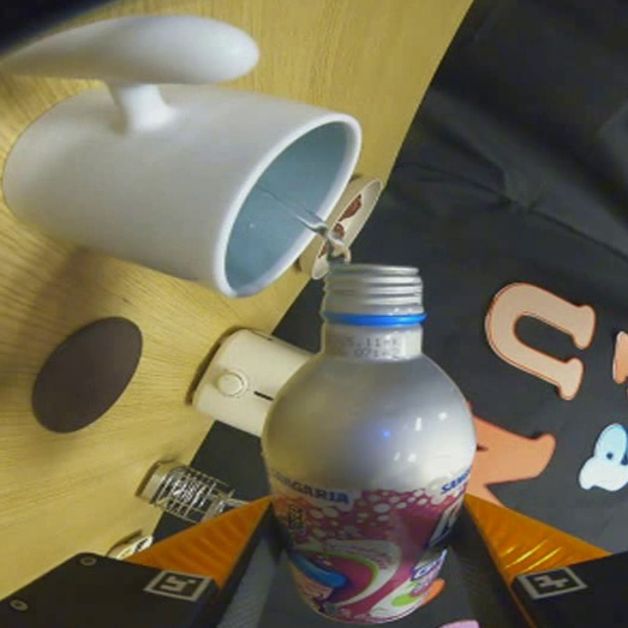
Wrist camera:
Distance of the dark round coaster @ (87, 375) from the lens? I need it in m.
~0.205 meters

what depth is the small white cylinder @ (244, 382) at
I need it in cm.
~39.2 centimeters

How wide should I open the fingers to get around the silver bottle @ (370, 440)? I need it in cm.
~6.1 centimeters

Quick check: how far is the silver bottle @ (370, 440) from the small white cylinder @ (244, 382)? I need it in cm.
~31.9 centimeters

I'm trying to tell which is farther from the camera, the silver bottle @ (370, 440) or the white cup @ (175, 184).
the silver bottle

